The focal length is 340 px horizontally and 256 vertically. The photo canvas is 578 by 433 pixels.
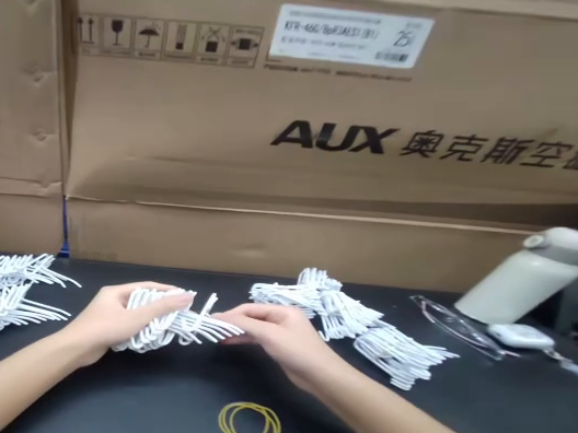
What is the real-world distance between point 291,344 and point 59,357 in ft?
0.602

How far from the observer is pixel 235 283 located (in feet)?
1.680

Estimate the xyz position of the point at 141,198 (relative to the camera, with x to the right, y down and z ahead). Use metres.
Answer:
(-0.184, -0.039, 0.435)

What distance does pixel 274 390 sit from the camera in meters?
0.324

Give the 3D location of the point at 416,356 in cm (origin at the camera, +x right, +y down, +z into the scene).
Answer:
(12.8, 19.0, 39.4)

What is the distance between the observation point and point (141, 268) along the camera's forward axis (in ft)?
1.605

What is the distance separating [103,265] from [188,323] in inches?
10.77

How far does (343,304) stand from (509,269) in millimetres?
264

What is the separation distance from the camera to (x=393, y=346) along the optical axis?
405 millimetres

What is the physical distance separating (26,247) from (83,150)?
0.687ft

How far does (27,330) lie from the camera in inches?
10.75

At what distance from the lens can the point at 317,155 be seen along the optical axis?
0.476 metres

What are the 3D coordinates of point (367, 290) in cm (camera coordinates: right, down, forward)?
(13.6, 17.8, 69.0)

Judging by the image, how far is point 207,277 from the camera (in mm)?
506

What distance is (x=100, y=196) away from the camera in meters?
0.417

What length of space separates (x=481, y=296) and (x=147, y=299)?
0.513 metres

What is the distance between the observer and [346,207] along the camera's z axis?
0.539 m
